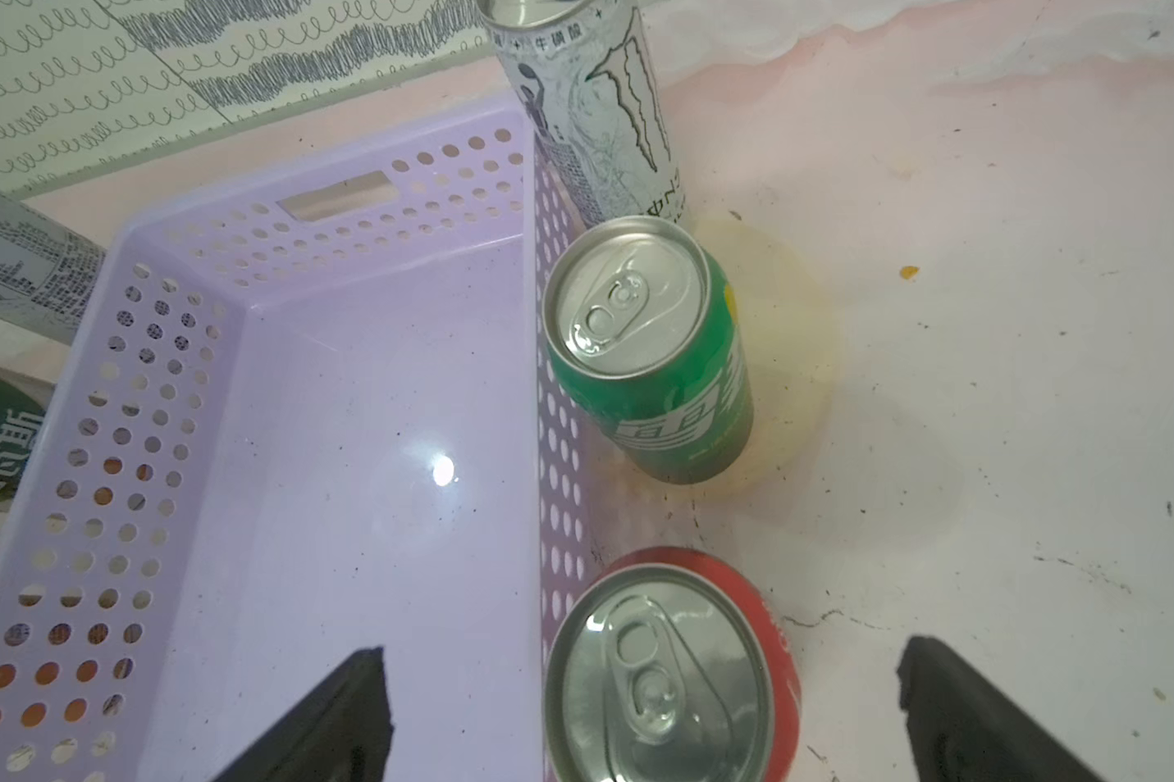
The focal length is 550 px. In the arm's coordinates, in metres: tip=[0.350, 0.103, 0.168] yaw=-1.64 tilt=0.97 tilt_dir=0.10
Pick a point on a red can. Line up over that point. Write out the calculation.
Red can: at (661, 705)
Where the gripper would land: (682, 674)
Error right in the image ≈ -0.006 m
Error up in the image ≈ -0.005 m
Image right, in the arm's axes = (cos(yaw), sin(yaw)) = (cos(-1.64), sin(-1.64)) = (-0.069, -0.998)
Image up, in the arm's axes = (-sin(yaw), cos(yaw)) = (0.998, -0.069)
Move = error right × image right + error up × image up = -0.006 × (-0.069, -0.998) + (-0.005) × (0.998, -0.069) = (-0.005, 0.006) m
Goal = tip + move = (0.350, 0.103) + (-0.005, 0.006) = (0.345, 0.109) m
Length of the move = √((-0.005)² + 0.006²) = 0.008 m
Already lined up (within 0.02 m)? 0.008 < 0.02, so yes
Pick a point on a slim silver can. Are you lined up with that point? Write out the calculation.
Slim silver can: at (583, 74)
Where the gripper would land: (682, 674)
Error right in the image ≈ -0.028 m
Error up in the image ≈ 0.179 m
Image right, in the arm's axes = (cos(yaw), sin(yaw)) = (cos(-1.64), sin(-1.64)) = (-0.069, -0.998)
Image up, in the arm's axes = (-sin(yaw), cos(yaw)) = (0.998, -0.069)
Move = error right × image right + error up × image up = -0.028 × (-0.069, -0.998) + 0.179 × (0.998, -0.069) = (0.181, 0.016) m
Goal = tip + move = (0.350, 0.103) + (0.181, 0.016) = (0.531, 0.119) m
Length of the move = √(0.181² + 0.016²) = 0.182 m
Lined up (within 0.02 m)? 0.182 ≥ 0.02, so no
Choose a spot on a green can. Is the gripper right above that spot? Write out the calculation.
Green can: at (646, 349)
Where the gripper would land: (682, 674)
Error right in the image ≈ -0.009 m
Error up in the image ≈ 0.080 m
Image right, in the arm's axes = (cos(yaw), sin(yaw)) = (cos(-1.64), sin(-1.64)) = (-0.069, -0.998)
Image up, in the arm's axes = (-sin(yaw), cos(yaw)) = (0.998, -0.069)
Move = error right × image right + error up × image up = -0.009 × (-0.069, -0.998) + 0.080 × (0.998, -0.069) = (0.080, 0.003) m
Goal = tip + move = (0.350, 0.103) + (0.080, 0.003) = (0.430, 0.106) m
Length of the move = √(0.080² + 0.003²) = 0.080 m
Lined up (within 0.02 m)? 0.080 ≥ 0.02, so no
